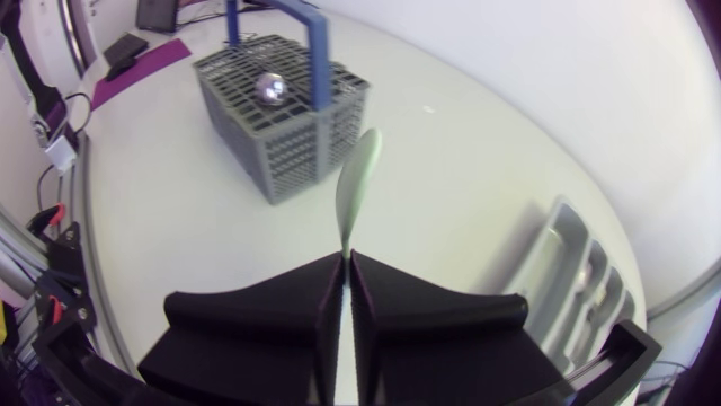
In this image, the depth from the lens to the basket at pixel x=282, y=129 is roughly 22.3 centimeters.
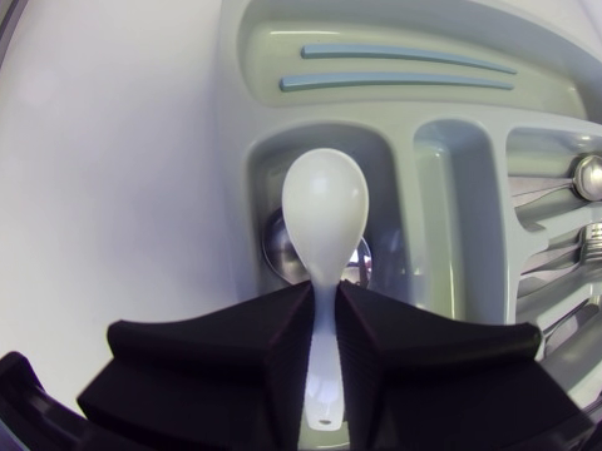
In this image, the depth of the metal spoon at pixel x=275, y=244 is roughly 11.8 centimeters.
